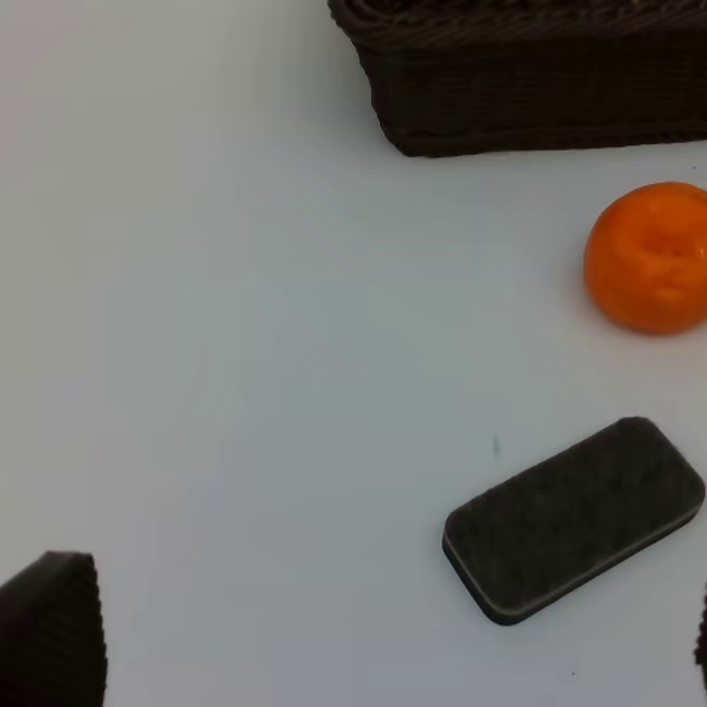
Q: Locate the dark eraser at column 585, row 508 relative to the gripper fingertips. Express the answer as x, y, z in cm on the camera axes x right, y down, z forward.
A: (8.6, 3.3, 25.7)
